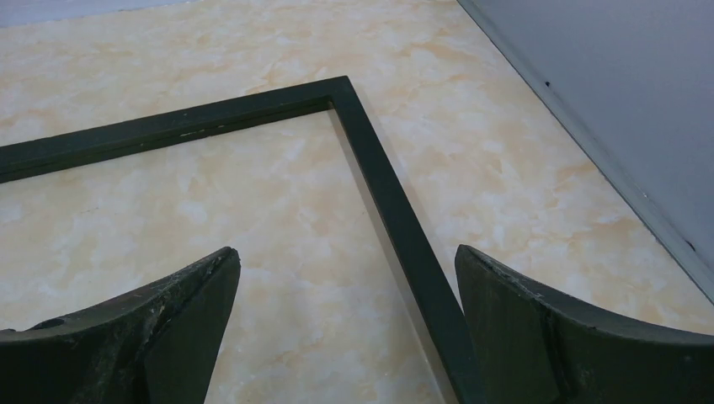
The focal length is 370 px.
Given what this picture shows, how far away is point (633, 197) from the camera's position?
0.26 meters

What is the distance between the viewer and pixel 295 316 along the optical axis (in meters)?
0.21

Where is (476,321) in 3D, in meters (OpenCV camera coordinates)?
(0.042, 0.041, 0.129)

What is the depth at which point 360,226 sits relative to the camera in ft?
0.81

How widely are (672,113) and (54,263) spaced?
43.9cm

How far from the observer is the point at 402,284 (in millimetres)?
224

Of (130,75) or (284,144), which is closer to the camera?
(284,144)

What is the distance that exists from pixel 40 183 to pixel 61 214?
3.8 cm

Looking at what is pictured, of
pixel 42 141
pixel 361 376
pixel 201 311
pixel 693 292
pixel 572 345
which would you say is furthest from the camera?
pixel 42 141

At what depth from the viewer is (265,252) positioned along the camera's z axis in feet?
0.77

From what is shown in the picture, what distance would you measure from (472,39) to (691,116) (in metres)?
0.20

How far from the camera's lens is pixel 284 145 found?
0.29 m

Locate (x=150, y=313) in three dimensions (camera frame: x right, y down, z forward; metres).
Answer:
(-0.048, 0.025, 0.084)

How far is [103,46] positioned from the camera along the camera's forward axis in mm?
361

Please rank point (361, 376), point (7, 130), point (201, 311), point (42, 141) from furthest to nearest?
1. point (7, 130)
2. point (42, 141)
3. point (361, 376)
4. point (201, 311)

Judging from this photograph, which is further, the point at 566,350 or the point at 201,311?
the point at 201,311

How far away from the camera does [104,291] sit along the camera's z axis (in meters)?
0.22

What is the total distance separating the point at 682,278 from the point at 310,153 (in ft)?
0.86

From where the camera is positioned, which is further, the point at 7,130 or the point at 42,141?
the point at 7,130

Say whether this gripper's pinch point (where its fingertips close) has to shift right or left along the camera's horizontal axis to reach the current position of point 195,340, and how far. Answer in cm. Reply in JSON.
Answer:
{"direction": "left", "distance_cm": 4.4}

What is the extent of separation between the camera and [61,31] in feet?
1.23

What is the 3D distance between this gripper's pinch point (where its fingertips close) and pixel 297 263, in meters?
0.09

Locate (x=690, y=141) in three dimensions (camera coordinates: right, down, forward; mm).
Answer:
(236, -44, 254)

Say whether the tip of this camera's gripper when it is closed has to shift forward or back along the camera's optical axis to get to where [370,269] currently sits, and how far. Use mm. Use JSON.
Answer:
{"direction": "forward", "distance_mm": 80}

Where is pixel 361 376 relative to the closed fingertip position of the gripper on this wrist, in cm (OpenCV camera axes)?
(0.6, 7.2, 4.6)

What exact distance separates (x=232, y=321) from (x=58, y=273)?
12.1 cm

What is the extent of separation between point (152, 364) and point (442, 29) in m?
0.39
